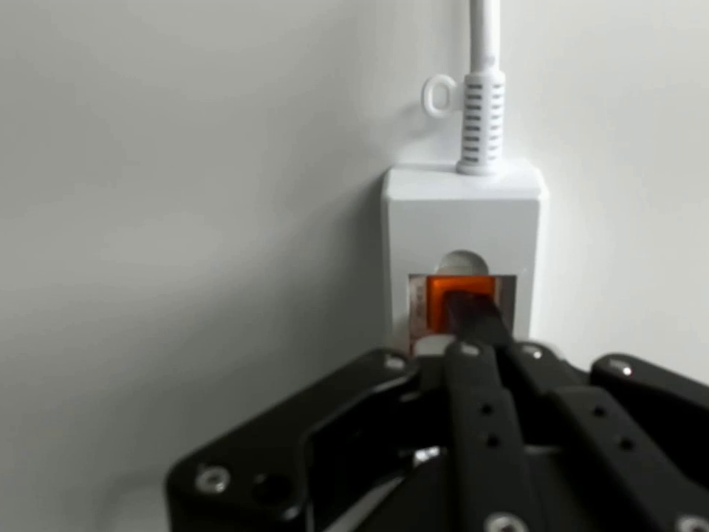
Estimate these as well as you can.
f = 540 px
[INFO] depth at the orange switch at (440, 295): 17 cm.
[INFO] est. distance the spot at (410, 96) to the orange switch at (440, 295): 7 cm.
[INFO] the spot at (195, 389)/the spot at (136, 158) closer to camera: The spot at (136, 158).
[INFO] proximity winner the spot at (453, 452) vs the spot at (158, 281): The spot at (453, 452).
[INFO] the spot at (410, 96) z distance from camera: 18 cm.
